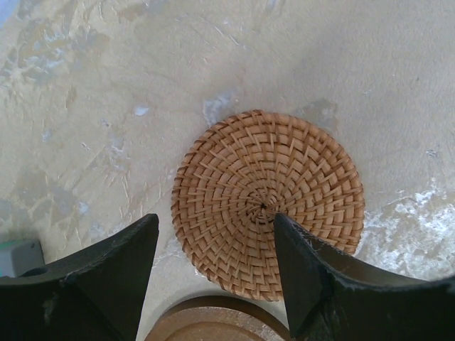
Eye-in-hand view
| gripper advance needed to reach the round woven orange-brown coaster @ [261, 163] (cm) | 2.5 |
| the round woven orange-brown coaster @ [261, 163] lateral side relative to the gripper | right |
